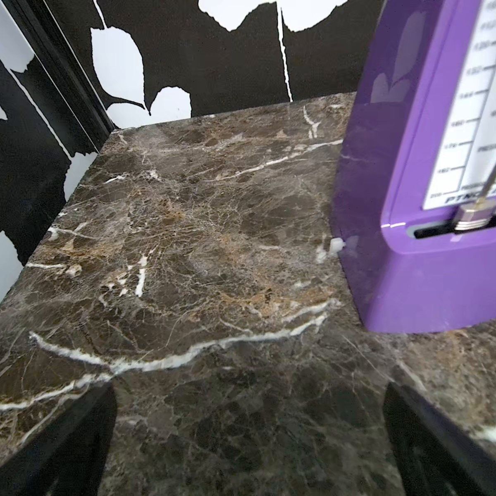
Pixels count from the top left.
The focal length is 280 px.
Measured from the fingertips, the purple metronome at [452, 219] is 12cm away.
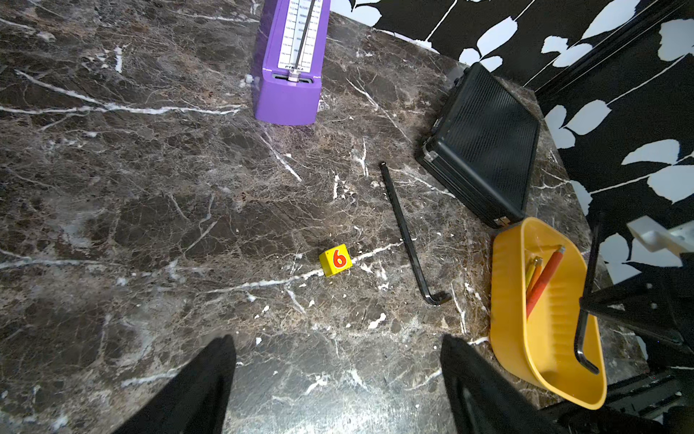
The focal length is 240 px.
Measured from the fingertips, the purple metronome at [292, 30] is 30cm away.
